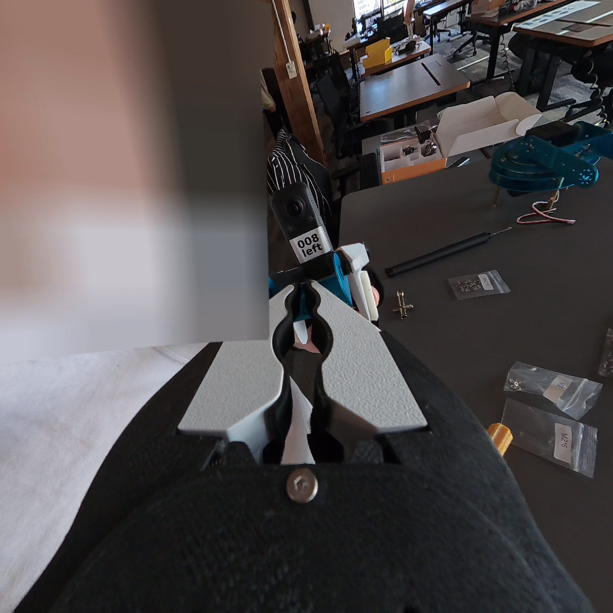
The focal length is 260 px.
Let me know the depth of the dark table seen at (464, 348). Give it in cm. Round it. Just the number. 30
Which is the closer of the two, the point at (609, 486) or the cross wrench seen at (403, 306)? point at (609, 486)
Give the depth of the black screwdriver seen at (444, 253) relative to the camera. Give it in cm. Round it. Just the number. 39
Distance of the point at (472, 306) from the lens (cm)? Round it. Just the number. 33
For this image, determine the depth of the point at (605, 581). Give it in cm. Round it. Just the number. 17
How far off is the point at (10, 395) from whoever took this picture (cm)? Round it. Just the number. 18
Which is farther from the spot the photo was taken from, the point at (379, 136) or the point at (148, 359)? point at (379, 136)
I need to know: is the point at (335, 376) over 10 centimeters from the camera? (yes/no) No
